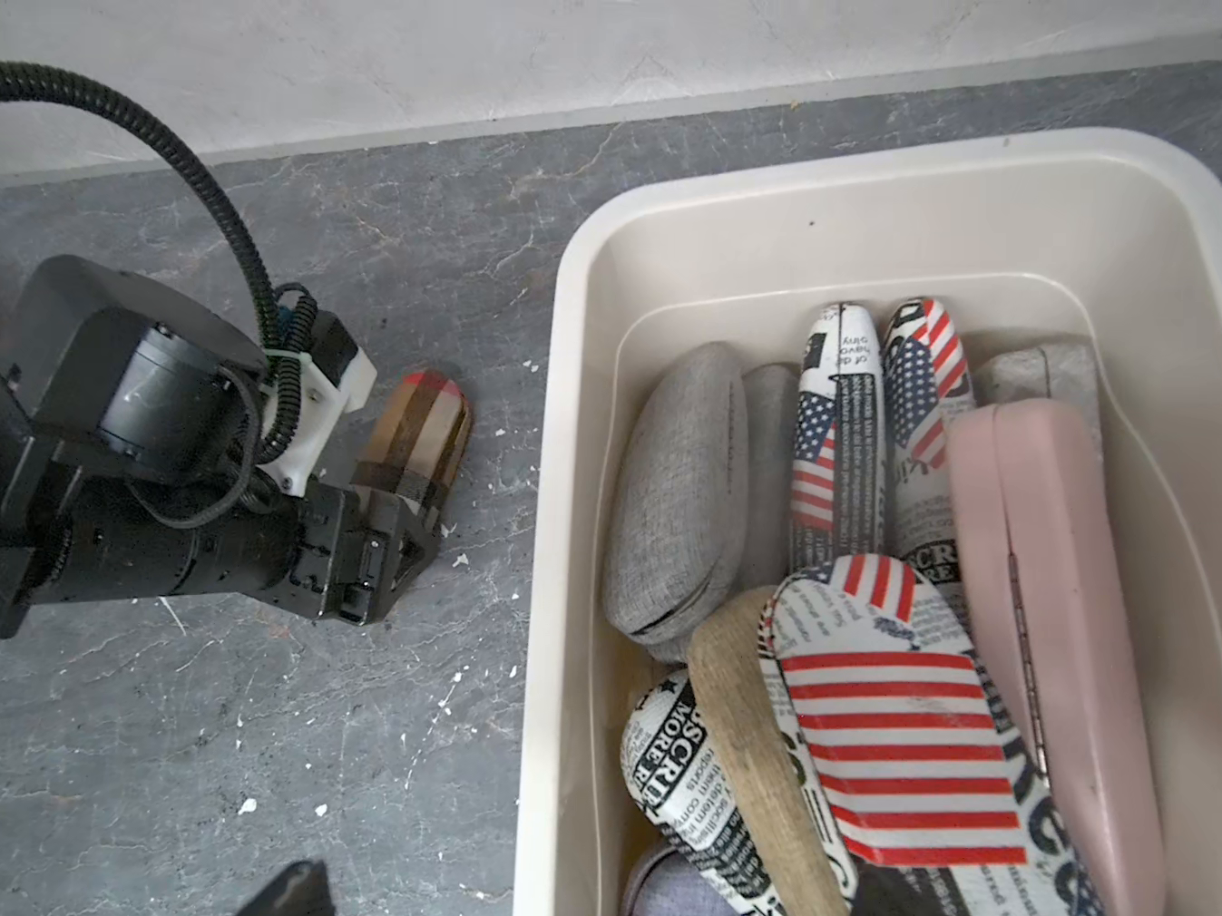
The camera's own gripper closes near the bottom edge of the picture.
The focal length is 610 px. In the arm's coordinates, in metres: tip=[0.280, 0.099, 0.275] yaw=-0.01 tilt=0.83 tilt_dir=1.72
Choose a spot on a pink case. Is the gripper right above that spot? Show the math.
Pink case: pixel (1021, 455)
Going straight down, the gripper lands at: (667, 831)
Error right in the picture ≈ 0.114 m
Error up in the picture ≈ 0.101 m
Picture right, in the arm's axes = (cos(yaw), sin(yaw)) = (cos(-0.01), sin(-0.01)) = (1.000, -0.010)
Picture up, in the arm's axes = (-sin(yaw), cos(yaw)) = (0.010, 1.000)
Move = error right × picture right + error up × picture up = 0.114 × (1.000, -0.010) + 0.101 × (0.010, 1.000) = (0.115, 0.100) m
New position = tip + move = (0.280, 0.099) + (0.115, 0.100) = (0.395, 0.199) m
Distance to move = √(0.115² + 0.100²) = 0.152 m
Lined up (within 0.02 m)? 0.152 ≥ 0.02, so no
